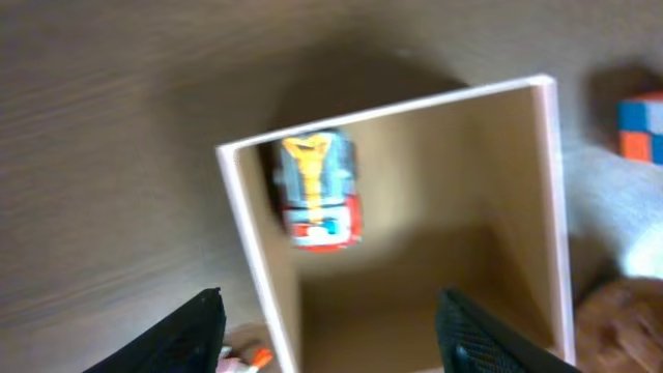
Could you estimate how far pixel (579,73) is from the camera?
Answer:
Close to 10.9in.
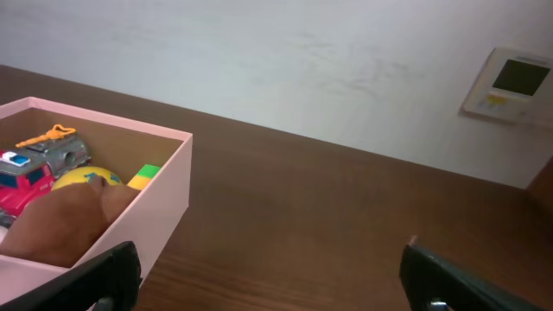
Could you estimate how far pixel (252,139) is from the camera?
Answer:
Close to 22.1in.
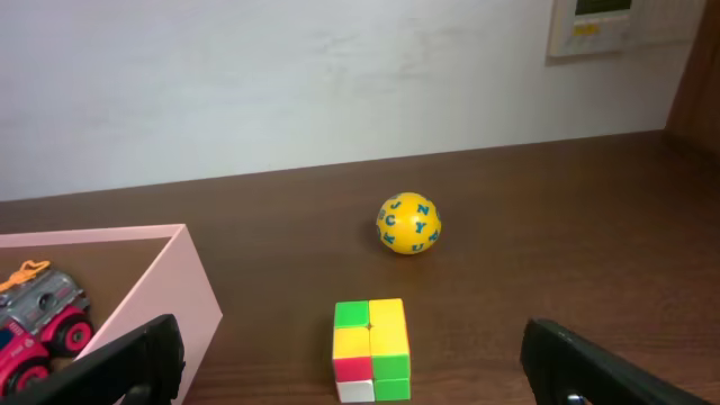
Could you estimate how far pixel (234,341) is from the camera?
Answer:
Close to 12.3in.
